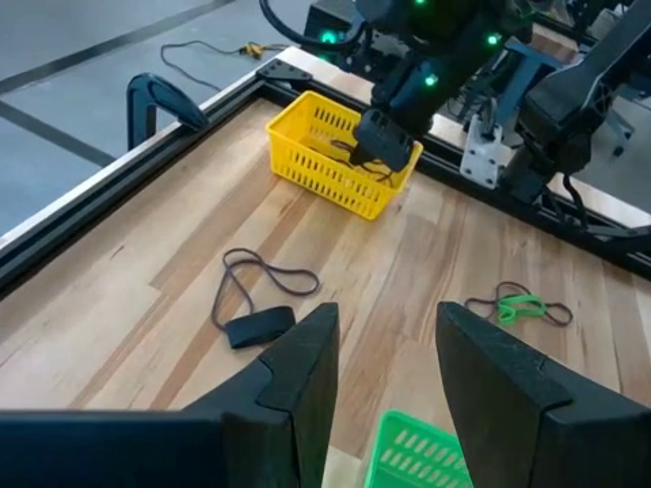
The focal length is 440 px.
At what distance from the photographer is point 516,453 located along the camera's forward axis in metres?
0.07

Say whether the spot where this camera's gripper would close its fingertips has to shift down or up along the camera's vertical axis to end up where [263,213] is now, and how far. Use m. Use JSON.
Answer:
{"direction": "up", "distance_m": 0.050}

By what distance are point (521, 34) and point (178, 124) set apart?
346mm

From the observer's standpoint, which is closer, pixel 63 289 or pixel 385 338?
pixel 63 289

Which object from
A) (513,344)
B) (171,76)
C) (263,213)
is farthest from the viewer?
(171,76)

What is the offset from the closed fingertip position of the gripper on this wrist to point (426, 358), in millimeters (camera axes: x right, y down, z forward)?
(70, 79, 265)

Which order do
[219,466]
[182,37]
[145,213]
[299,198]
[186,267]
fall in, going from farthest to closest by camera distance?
[182,37], [299,198], [145,213], [186,267], [219,466]

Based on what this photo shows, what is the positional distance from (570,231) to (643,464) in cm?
58.1

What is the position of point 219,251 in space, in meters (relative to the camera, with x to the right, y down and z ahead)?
(-0.094, 0.007, 0.396)

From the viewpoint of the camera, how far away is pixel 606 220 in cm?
58.5

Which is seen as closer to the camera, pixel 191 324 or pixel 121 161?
pixel 191 324

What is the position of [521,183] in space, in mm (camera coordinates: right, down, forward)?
(245, -76, 535)

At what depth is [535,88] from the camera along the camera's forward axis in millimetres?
497

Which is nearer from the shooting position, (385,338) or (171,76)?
(385,338)

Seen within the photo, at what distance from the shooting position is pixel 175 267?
1.222ft

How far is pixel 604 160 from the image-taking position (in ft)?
9.19

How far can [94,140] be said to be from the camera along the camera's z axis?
5.768ft

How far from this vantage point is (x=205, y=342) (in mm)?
334

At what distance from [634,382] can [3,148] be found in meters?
1.93

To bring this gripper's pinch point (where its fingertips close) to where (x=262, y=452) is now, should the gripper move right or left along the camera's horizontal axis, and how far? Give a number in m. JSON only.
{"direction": "left", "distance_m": 0.023}

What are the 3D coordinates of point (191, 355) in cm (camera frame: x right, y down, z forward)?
(-9.7, 8.1, 32.4)

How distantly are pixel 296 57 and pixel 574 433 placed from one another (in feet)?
2.35

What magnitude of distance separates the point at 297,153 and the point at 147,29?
253.5 centimetres

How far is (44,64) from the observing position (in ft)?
6.64

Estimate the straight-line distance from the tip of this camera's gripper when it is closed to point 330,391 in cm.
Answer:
2.9

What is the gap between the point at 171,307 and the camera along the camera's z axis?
347 mm

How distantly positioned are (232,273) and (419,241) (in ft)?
0.68
